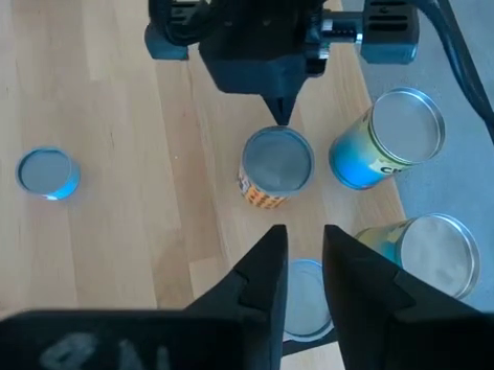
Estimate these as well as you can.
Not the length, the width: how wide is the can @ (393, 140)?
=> 5.9 cm
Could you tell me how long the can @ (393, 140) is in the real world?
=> 11.3 cm
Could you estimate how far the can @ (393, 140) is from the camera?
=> 27.6 cm
